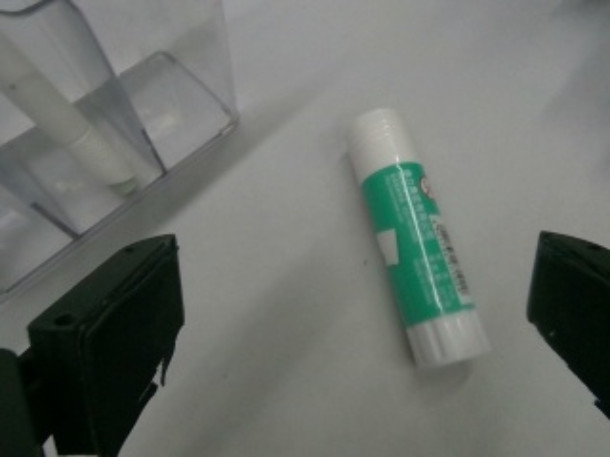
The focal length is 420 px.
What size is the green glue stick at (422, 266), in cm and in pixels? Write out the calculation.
Physical size ≈ 9.8 cm
Edges: (371, 111), (454, 360)
Apparent size = √((454 - 371)² + (360 - 111)²) = 262 px
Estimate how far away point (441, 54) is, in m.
0.210
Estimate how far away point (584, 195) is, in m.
0.182
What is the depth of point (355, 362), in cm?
14.9
